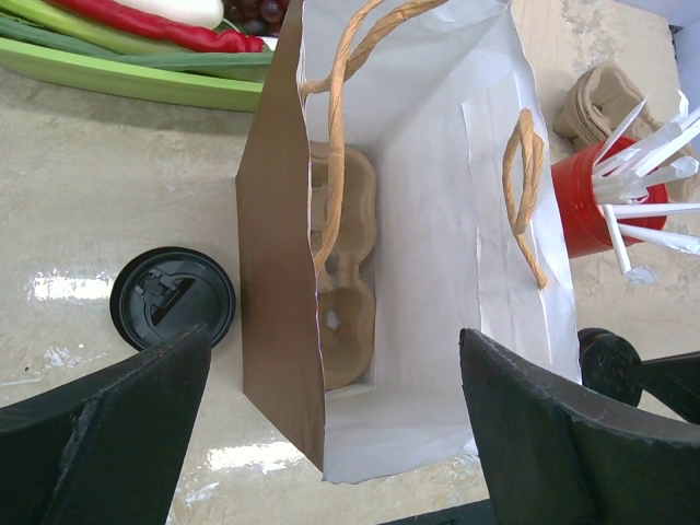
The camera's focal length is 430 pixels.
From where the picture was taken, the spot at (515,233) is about 196 millimetres away.
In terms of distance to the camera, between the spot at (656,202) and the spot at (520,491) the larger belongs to the spot at (656,202).
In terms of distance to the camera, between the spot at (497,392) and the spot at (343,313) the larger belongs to the spot at (343,313).
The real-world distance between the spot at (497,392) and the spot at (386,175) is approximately 274 millimetres.
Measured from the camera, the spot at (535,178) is 185 millimetres away.
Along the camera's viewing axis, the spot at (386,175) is 361 millimetres out.
